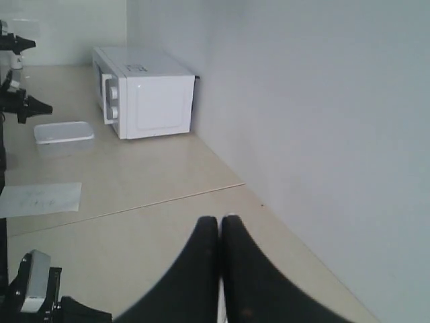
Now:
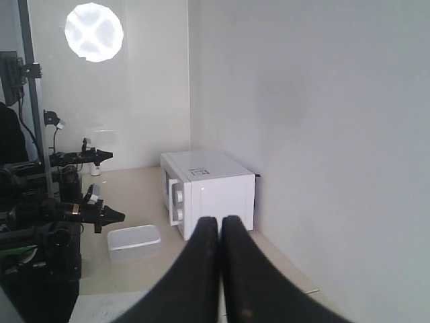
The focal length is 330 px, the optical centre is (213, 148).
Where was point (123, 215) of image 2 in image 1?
[50, 107]
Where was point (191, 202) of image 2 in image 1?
[127, 100]
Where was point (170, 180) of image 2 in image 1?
[104, 75]
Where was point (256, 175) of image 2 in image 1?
[196, 77]
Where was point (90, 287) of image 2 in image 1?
[17, 179]
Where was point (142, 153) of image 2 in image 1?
[71, 48]
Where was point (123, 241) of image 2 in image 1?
[52, 135]
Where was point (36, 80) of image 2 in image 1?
out of view
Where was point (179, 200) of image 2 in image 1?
[114, 97]
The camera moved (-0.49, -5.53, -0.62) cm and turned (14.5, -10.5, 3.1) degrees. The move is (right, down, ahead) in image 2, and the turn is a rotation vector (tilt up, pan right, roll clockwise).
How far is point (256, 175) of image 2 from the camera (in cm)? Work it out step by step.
Match in image 1: (196, 77)
Lens distortion: small
With the camera's turn undone = (196, 77) rotated by (-14.5, 10.5, -3.1) degrees = (255, 161)
Shift in y = 161 - 175 = -14 px
Pixels from centre = 161 - 148 = 13 px
Depth = (focal length * move down - pixels from centre * move ahead) / shift = (330 * (-5.53) - 13 * (-0.62)) / (-14) = (-1824.9 - (-8.06)) / (-14) = -1816.84 / (-14) = 129.8 cm
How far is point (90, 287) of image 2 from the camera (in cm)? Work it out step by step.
Match in image 1: (17, 179)
Lens distortion: small
With the camera's turn undone = (17, 179) rotated by (-14.5, 10.5, -3.1) degrees = (87, 270)
Shift in y = 270 - 287 = -17 px
Pixels from centre = 270 - 148 = 122 px
Depth = (focal length * move down - pixels from centre * move ahead) / shift = (330 * (-5.53) - 122 * (-0.62)) / (-17) = (-1824.9 - (-75.64)) / (-17) = -1749.26 / (-17) = 102.9 cm
